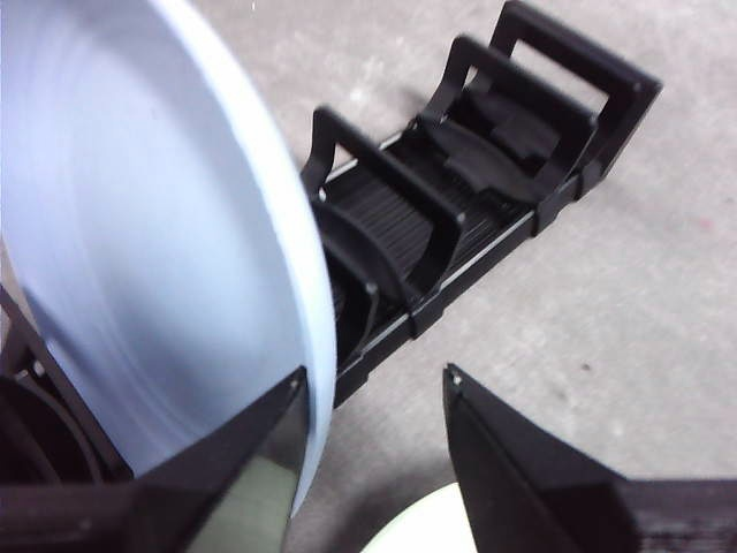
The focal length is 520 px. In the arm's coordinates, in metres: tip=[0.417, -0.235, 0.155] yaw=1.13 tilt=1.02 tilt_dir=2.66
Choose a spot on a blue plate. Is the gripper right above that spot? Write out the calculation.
Blue plate: at (128, 242)
Going straight down, the gripper lands at: (358, 518)
Offset right in the image ~ -0.095 m
Offset up in the image ~ 0.077 m
Image right, in the arm's axes = (cos(yaw), sin(yaw)) = (cos(1.13), sin(1.13)) = (0.427, 0.904)
Image up, in the arm's axes = (-sin(yaw), cos(yaw)) = (-0.904, 0.427)
Move = offset right * image right + offset up * image up = -0.095 * (0.427, 0.904) + 0.077 * (-0.904, 0.427) = (-0.110, -0.053) m
New position = tip + move = (0.417, -0.235) + (-0.110, -0.053) = (0.307, -0.288) m
Length of the move = sqrt((-0.110)**2 + (-0.053)**2) = 0.122 m
Lined up (within 0.02 m)? 0.122 >= 0.02, so no
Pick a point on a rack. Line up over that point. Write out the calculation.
Rack: at (461, 186)
Going straight down, the gripper lands at: (358, 518)
Offset right in the image ~ 0.064 m
Offset up in the image ~ 0.205 m
Image right, in the arm's axes = (cos(yaw), sin(yaw)) = (cos(1.13), sin(1.13)) = (0.427, 0.904)
Image up, in the arm's axes = (-sin(yaw), cos(yaw)) = (-0.904, 0.427)
Move = offset right * image right + offset up * image up = 0.064 * (0.427, 0.904) + 0.205 * (-0.904, 0.427) = (-0.158, 0.145) m
New position = tip + move = (0.417, -0.235) + (-0.158, 0.145) = (0.259, -0.090) m
Length of the move = sqrt((-0.158)**2 + 0.145**2) = 0.214 m
Already lined up (within 0.02 m)? 0.214 >= 0.02, so no
